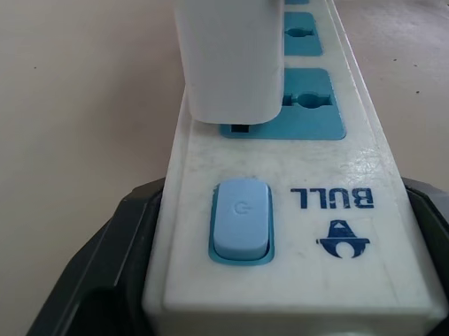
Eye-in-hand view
From the viewpoint of this photo, the light blue switch is 3 inches away.
By my estimate, the dark blue printed logo is 3 inches from the camera.
